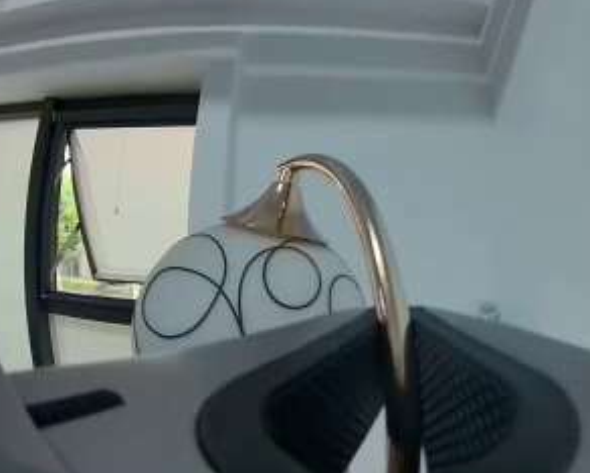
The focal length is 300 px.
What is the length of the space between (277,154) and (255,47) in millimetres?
399

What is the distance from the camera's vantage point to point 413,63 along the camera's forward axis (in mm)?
903

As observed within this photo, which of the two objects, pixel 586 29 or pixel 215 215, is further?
pixel 215 215

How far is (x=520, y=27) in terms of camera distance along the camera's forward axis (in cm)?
60.6

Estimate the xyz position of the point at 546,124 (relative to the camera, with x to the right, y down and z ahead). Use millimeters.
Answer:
(667, -281, 595)

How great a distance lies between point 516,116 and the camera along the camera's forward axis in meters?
0.725

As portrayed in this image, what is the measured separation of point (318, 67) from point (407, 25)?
378mm

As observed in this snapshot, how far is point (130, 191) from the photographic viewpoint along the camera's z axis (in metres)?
1.284

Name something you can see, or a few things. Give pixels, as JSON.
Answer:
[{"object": "globe", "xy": [235, 284]}]

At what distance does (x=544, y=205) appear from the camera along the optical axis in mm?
660

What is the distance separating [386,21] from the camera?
0.883 m

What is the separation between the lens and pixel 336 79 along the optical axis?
3.062 feet

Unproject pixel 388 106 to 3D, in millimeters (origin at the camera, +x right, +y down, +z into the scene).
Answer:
(300, -432, 918)

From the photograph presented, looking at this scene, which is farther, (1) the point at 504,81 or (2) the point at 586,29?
(1) the point at 504,81

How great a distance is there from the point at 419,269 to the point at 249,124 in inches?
28.13

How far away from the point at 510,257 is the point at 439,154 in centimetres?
43.5

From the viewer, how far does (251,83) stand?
958 mm
